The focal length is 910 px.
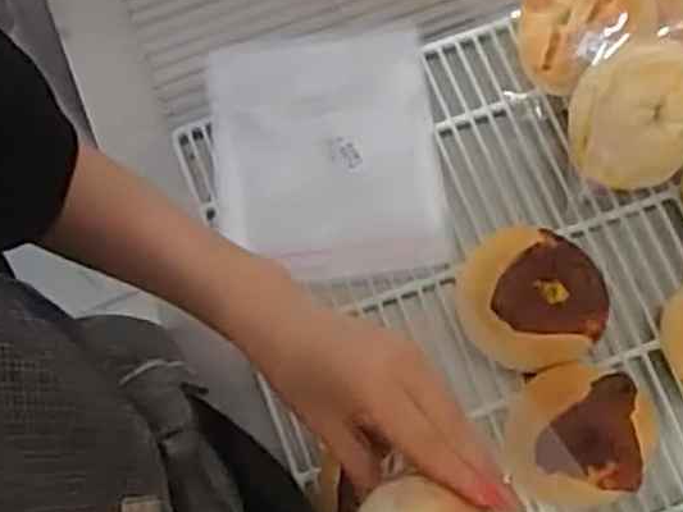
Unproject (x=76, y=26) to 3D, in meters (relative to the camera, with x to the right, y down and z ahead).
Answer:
(-0.222, -0.193, 0.782)

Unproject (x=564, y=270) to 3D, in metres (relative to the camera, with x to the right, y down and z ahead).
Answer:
(0.165, 0.011, 0.664)

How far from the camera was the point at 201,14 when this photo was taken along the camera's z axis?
79.2 centimetres

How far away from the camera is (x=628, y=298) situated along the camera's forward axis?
713mm

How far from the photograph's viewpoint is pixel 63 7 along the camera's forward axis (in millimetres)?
784

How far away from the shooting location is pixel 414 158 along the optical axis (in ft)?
2.400

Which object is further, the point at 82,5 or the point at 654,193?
the point at 82,5

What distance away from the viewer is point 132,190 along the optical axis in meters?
0.461

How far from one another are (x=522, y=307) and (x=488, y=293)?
0.088ft

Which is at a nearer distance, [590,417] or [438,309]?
[590,417]

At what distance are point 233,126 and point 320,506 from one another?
0.311 metres

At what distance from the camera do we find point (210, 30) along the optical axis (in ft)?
2.578

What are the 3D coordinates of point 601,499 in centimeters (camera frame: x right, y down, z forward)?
(18.6, 17.5, 63.7)

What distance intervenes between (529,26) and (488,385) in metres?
0.288

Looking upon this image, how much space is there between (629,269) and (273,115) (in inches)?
12.35

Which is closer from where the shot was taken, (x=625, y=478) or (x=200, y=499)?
(x=200, y=499)

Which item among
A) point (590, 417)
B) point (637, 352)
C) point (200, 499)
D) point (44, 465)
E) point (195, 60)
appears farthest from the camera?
point (195, 60)

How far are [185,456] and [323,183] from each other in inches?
11.01

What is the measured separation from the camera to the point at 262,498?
0.573 m

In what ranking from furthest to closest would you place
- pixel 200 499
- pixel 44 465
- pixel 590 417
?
pixel 590 417 > pixel 200 499 > pixel 44 465

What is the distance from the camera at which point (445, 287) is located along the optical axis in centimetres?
71.2

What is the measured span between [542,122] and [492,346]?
201 mm

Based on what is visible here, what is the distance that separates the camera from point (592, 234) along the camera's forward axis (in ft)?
2.368
